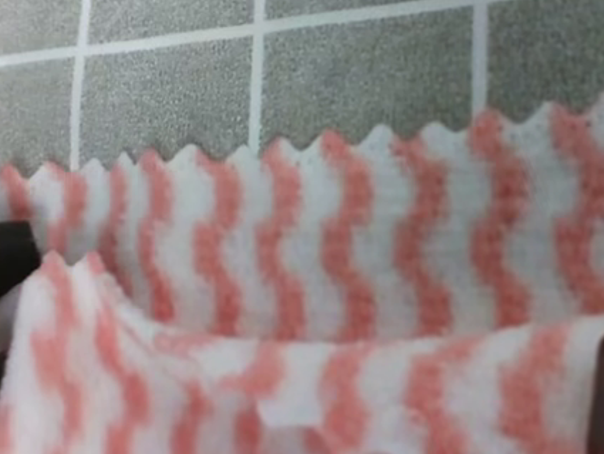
Q: Distance, the towel near x=353, y=279 to pixel x=479, y=342?
A: Roughly 2.8 centimetres
Q: which is deeper pixel x=3, y=20 or pixel x=500, y=298
A: Pixel x=3, y=20
